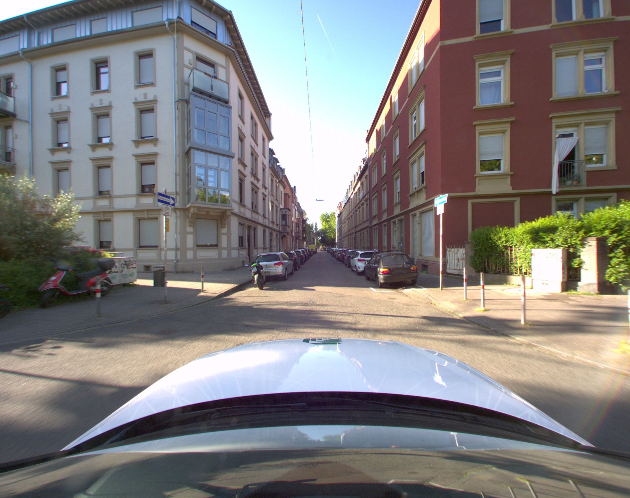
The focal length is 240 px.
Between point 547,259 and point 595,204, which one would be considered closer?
point 547,259

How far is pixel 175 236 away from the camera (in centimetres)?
1411

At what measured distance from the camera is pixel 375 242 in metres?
26.7

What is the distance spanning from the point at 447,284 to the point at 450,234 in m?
3.21

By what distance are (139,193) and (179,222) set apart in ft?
10.7

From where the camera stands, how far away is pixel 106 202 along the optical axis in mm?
15169

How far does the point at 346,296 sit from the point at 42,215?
33.9ft

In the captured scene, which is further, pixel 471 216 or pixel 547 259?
pixel 471 216

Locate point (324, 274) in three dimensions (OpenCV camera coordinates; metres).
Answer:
(0.60, 1.50, 14.13)

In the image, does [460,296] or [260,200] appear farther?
[260,200]

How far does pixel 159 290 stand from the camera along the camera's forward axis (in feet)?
28.8

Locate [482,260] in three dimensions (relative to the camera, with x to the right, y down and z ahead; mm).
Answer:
(6971, 480, 9699)

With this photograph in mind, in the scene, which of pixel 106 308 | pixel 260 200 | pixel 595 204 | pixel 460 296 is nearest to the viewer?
pixel 106 308

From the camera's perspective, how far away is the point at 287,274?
12.5m

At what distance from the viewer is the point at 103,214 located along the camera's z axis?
15178 mm

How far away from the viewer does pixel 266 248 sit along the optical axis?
2623 cm

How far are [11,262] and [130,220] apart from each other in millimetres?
8965

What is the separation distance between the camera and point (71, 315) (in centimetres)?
584

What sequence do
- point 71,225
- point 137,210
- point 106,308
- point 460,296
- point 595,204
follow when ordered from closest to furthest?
point 106,308 → point 460,296 → point 71,225 → point 595,204 → point 137,210

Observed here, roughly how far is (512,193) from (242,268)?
16.4 m

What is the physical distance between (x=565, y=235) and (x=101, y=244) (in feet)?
76.0

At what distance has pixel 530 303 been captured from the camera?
6100 millimetres

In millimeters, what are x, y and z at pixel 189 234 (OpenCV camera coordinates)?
(-7589, -884, 14451)
